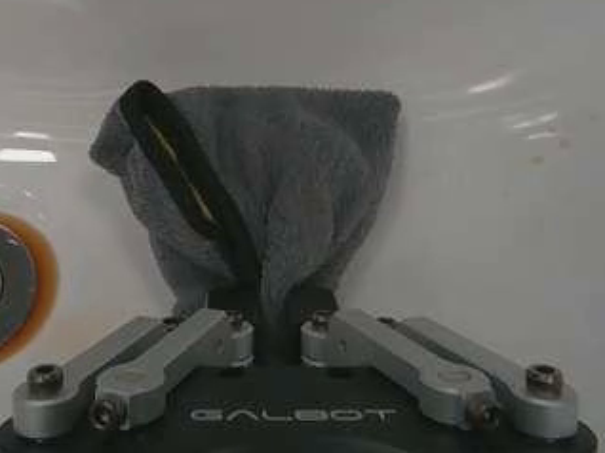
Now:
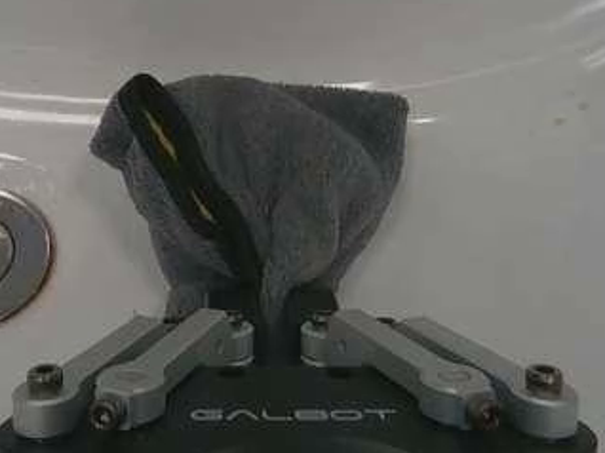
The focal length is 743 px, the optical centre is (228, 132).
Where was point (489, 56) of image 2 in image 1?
[471, 88]
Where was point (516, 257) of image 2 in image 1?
[493, 298]
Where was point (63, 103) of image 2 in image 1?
[49, 139]
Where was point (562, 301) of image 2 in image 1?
[536, 347]
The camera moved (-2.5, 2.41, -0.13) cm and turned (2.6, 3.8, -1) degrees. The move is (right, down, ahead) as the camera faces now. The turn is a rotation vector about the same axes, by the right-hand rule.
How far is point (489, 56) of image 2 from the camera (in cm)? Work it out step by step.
Match in image 1: (471, 88)
Lens distortion: small
With the camera's turn undone = (471, 88) rotated by (-2.6, -3.8, 1) degrees = (418, 126)
Shift in x = 418 − 489 = -71 px
Pixels from centre = 418 − 228 = 190 px
Depth = (focal length × move right − pixels from centre × move ahead) ÷ shift = (743 × (-2.5) − 190 × (-0.13)) ÷ (-71) = (-1857.5 − (-24.7)) ÷ (-71) = -1832.8 ÷ (-71) = 25.8 cm
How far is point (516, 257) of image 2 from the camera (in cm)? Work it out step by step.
Match in image 1: (493, 298)
Lens distortion: small
With the camera's turn undone = (493, 298) rotated by (-2.6, -3.8, 1) degrees = (438, 334)
Shift in x = 438 − 516 = -78 px
Pixels from centre = 438 − 228 = 210 px
Depth = (focal length × move right − pixels from centre × move ahead) ÷ shift = (743 × (-2.5) − 210 × (-0.13)) ÷ (-78) = (-1857.5 − (-27.3)) ÷ (-78) = -1830.2 ÷ (-78) = 23.5 cm
